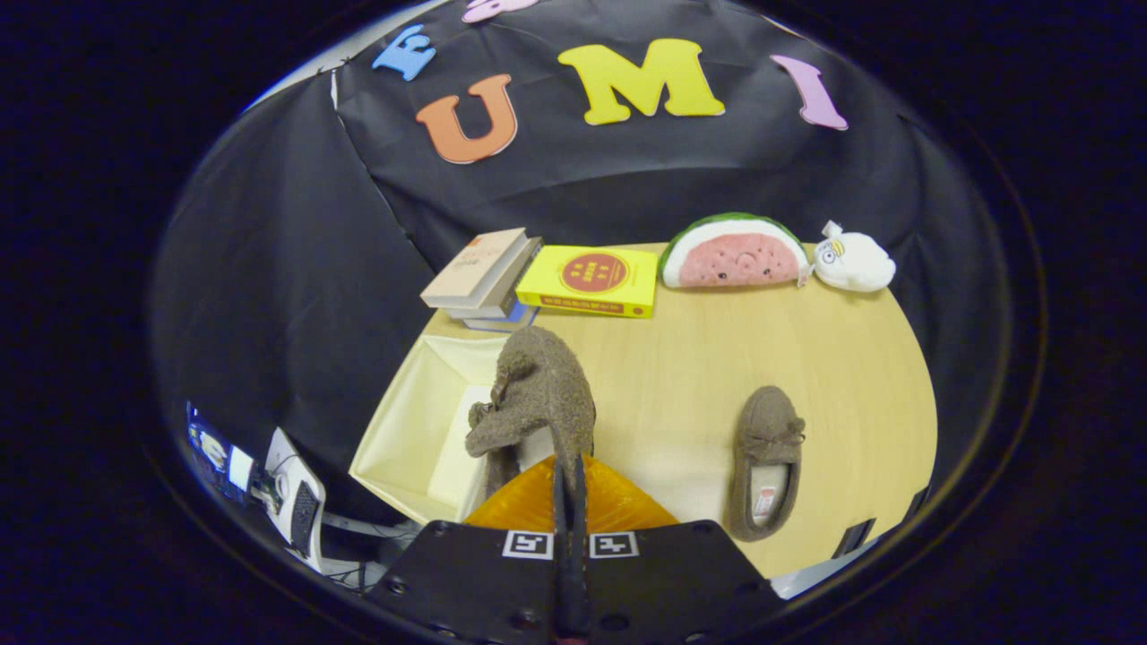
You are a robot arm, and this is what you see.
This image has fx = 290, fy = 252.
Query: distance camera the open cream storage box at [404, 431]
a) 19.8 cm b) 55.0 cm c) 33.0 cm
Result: c
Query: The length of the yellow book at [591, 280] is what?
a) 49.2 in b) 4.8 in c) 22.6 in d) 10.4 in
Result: d
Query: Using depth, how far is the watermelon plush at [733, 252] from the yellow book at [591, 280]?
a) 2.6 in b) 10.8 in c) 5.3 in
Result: b
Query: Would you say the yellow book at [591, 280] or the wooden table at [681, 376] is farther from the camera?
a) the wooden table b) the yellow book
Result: b
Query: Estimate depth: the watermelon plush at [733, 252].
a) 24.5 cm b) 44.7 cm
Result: b
